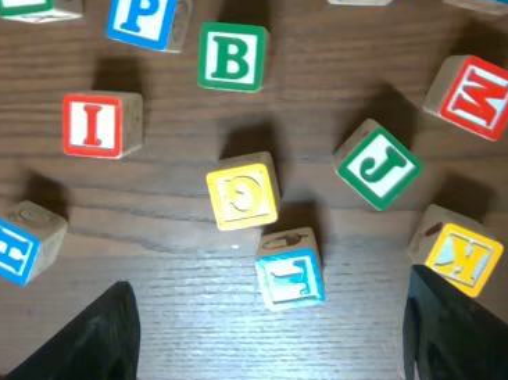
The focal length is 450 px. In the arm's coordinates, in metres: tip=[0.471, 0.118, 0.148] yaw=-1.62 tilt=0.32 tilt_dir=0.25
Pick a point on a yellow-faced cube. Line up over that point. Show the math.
Yellow-faced cube: pixel (243, 186)
Where the gripper would land: (288, 177)
Gap right in the image ≈ -0.021 m
Gap up in the image ≈ 0.001 m
Image right, in the arm's axes = (cos(yaw), sin(yaw)) = (cos(-1.62), sin(-1.62)) = (-0.049, -0.999)
Image up, in the arm's axes = (-sin(yaw), cos(yaw)) = (0.999, -0.049)
Move = gap right × image right + gap up × image up = -0.021 × (-0.049, -0.999) + 0.001 × (0.999, -0.049) = (0.002, 0.021) m
New position = tip + move = (0.471, 0.118) + (0.002, 0.021) = (0.473, 0.139) m
Distance to move = √(0.002² + 0.021²) = 0.021 m
Already lined up (within 0.02 m)? 0.021 ≥ 0.02, so no
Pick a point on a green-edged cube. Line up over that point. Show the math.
Green-edged cube: pixel (231, 43)
Where the gripper would land: (288, 177)
Gap right in the image ≈ -0.026 m
Gap up in the image ≈ 0.069 m
Image right, in the arm's axes = (cos(yaw), sin(yaw)) = (cos(-1.62), sin(-1.62)) = (-0.049, -0.999)
Image up, in the arm's axes = (-sin(yaw), cos(yaw)) = (0.999, -0.049)
Move = gap right × image right + gap up × image up = -0.026 × (-0.049, -0.999) + 0.069 × (0.999, -0.049) = (0.070, 0.023) m
New position = tip + move = (0.471, 0.118) + (0.070, 0.023) = (0.541, 0.141) m
Distance to move = √(0.070² + 0.023²) = 0.074 m
Already lined up (within 0.02 m)? 0.074 ≥ 0.02, so no
